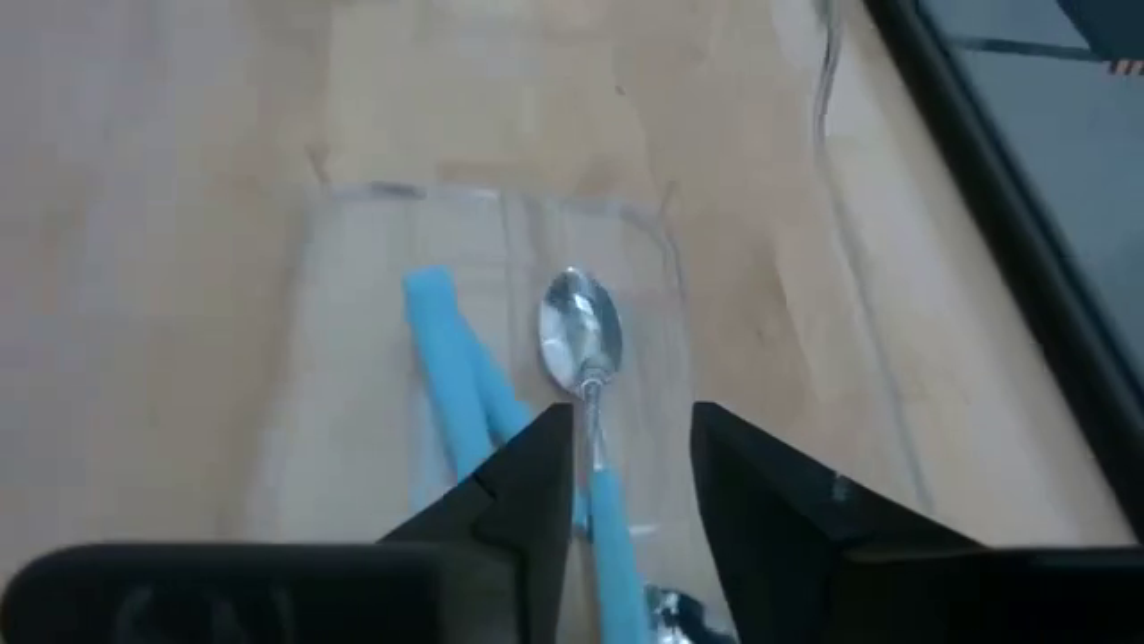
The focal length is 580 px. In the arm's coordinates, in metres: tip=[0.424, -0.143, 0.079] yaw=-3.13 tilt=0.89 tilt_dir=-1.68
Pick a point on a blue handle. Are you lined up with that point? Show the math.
Blue handle: at (626, 582)
Where the gripper would land if it went straight down: (569, 514)
Gap right in the picture ≈ 0.015 m
Gap up in the picture ≈ -0.020 m
Picture right, in the arm's axes = (cos(yaw), sin(yaw)) = (cos(-3.13), sin(-3.13)) = (-1.000, -0.012)
Picture up, in the arm's axes = (-sin(yaw), cos(yaw)) = (0.012, -1.000)
Move = gap right × picture right + gap up × picture up = 0.015 × (-1.000, -0.012) + (-0.020) × (0.012, -1.000) = (-0.015, 0.020) m
New position = tip + move = (0.424, -0.143) + (-0.015, 0.020) = (0.409, -0.123) m
Length of the move = √((-0.015)² + 0.020²) = 0.025 m
Lined up (within 0.02 m)? 0.025 ≥ 0.02, so no
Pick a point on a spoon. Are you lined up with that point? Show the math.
Spoon: at (581, 337)
Where the gripper would land if it went straight down: (569, 514)
Gap right in the picture ≈ 0.002 m
Gap up in the picture ≈ 0.060 m
Picture right, in the arm's axes = (cos(yaw), sin(yaw)) = (cos(-3.13), sin(-3.13)) = (-1.000, -0.012)
Picture up, in the arm's axes = (-sin(yaw), cos(yaw)) = (0.012, -1.000)
Move = gap right × picture right + gap up × picture up = 0.002 × (-1.000, -0.012) + 0.060 × (0.012, -1.000) = (-0.001, -0.060) m
New position = tip + move = (0.424, -0.143) + (-0.001, -0.060) = (0.423, -0.203) m
Length of the move = √((-0.001)² + (-0.060)²) = 0.060 m
Lined up (within 0.02 m)? 0.060 ≥ 0.02, so no
